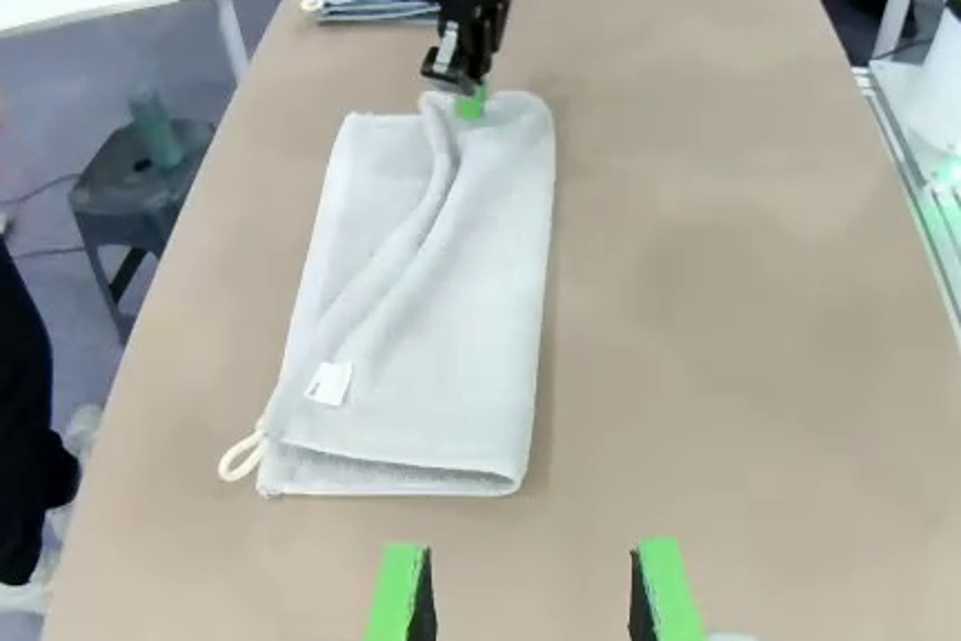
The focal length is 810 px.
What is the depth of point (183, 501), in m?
0.468
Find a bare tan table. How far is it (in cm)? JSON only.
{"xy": [757, 381], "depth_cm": 51.0}
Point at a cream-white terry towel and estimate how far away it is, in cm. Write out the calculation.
Position in the image: (425, 303)
Opposite edges: (302, 284), (543, 307)
Span in pixels = sqrt((543 - 302)^2 + (307 - 284)^2) = 242 px
Actual span: about 17.4 cm
Depth = focal length * actual span / span in pixels = 810 * 17.4 / 242 = 58.2 cm
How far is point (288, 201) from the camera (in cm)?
61.6
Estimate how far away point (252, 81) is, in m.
0.717
